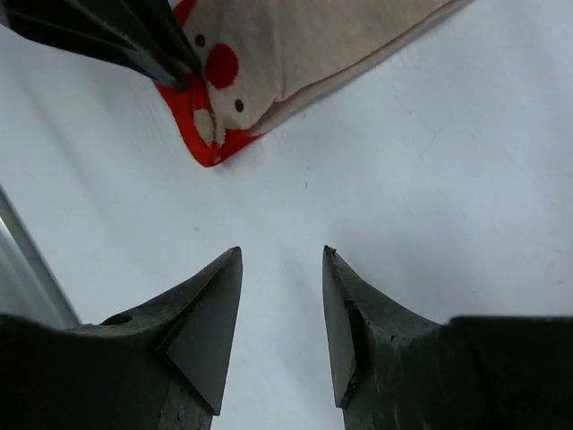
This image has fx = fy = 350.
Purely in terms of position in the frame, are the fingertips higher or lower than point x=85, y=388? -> higher
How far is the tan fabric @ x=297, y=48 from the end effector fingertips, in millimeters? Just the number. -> 115
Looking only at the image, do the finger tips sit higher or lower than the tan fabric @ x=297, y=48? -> lower
